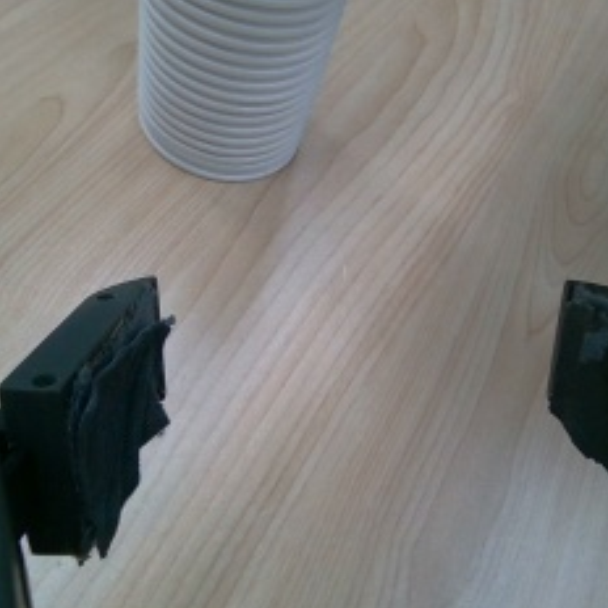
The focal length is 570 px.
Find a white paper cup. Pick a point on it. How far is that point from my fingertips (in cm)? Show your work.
Where the fingertips would meet: at (351, 316), depth: about 11.2 cm
White paper cup: at (234, 45), depth: about 18.5 cm
Forward = object depth - fingertip depth = 18.5 - 11.2 = 7.3 cm
Right of the fingertips: about -3.2 cm
Down from the fingertips: about -8.7 cm
Total distance = sqrt(forward^2 + right^2 + down^2) = sqrt(7.3^2 + (-3.2)^2 + (-8.7)^2) = 11.8 cm
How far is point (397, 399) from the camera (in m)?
0.209
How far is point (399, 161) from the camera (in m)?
0.270
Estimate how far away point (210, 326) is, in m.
0.206
